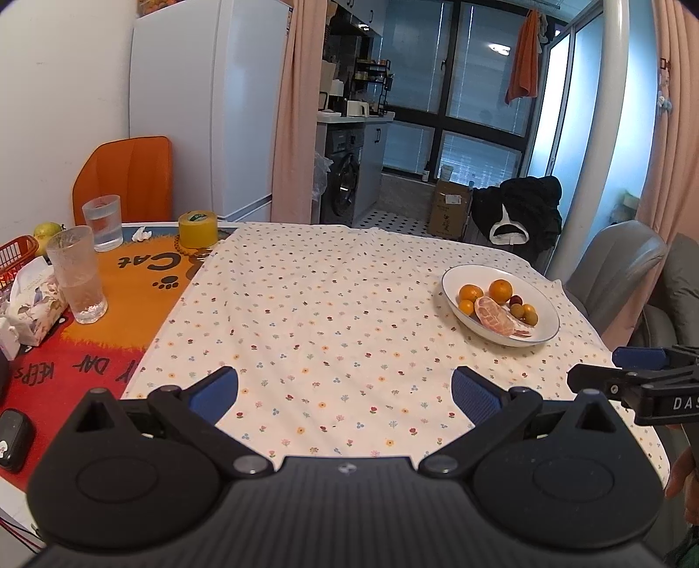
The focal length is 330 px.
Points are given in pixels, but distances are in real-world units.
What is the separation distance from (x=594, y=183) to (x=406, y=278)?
3.890 ft

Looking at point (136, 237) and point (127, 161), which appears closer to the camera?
point (136, 237)

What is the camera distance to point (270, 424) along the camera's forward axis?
0.955ft

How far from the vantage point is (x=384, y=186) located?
2.939m

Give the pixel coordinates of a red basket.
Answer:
(15, 254)

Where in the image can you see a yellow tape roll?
[198, 228]

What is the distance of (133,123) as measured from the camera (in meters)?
0.968

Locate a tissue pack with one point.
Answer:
(31, 302)

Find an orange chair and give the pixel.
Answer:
(127,179)

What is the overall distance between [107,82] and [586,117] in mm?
2182

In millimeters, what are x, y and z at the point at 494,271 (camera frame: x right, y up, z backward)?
(268, 37, -547)

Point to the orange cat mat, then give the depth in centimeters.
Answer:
(127, 280), 46.0 centimeters

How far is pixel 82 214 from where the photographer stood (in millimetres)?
907

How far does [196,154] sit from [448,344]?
3.330ft

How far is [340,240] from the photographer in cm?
65.5

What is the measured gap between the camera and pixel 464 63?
2177 mm

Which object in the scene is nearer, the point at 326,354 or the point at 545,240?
the point at 326,354

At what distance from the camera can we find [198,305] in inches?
16.60

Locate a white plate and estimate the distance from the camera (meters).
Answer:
(546,315), 0.463 meters

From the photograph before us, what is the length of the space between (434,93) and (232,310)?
2882 millimetres

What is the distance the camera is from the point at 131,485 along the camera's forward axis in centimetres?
4.4

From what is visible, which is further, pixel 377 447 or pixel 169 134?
pixel 169 134

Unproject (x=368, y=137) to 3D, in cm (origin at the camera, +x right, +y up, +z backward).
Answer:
(16.3, 115.5, -223.7)
